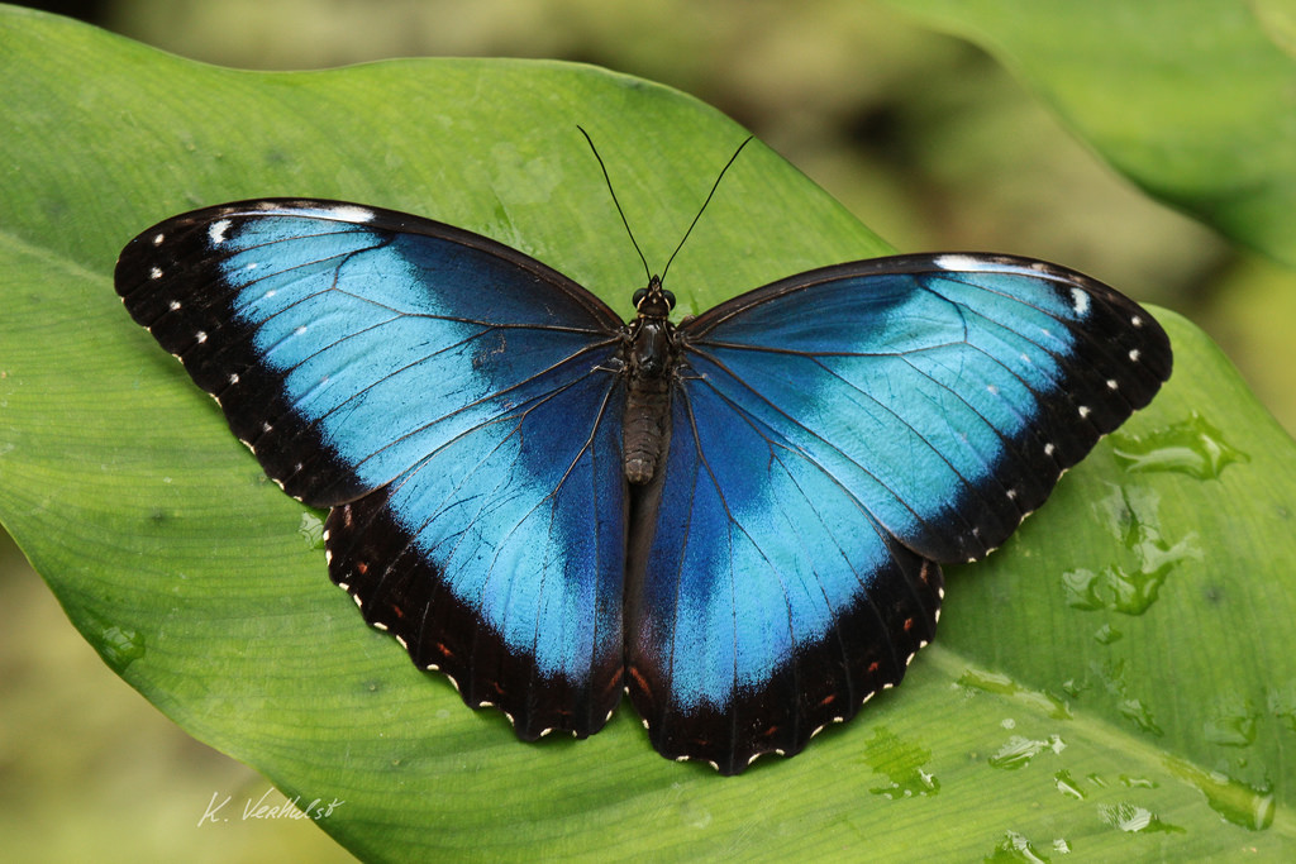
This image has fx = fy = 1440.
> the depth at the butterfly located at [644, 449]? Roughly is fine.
0.17 meters
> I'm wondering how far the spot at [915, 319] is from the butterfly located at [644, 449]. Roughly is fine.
0.03 meters
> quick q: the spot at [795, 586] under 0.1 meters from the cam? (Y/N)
N
